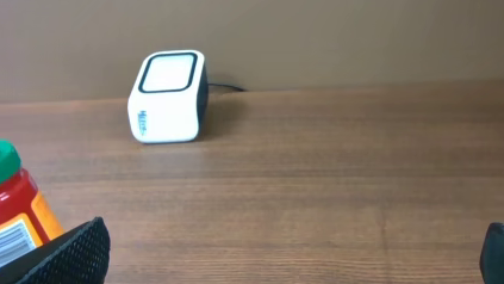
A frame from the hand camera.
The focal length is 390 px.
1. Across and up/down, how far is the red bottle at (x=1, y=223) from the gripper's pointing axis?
16.0 centimetres left, 7.7 centimetres down
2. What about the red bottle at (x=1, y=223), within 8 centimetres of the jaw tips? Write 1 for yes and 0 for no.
0
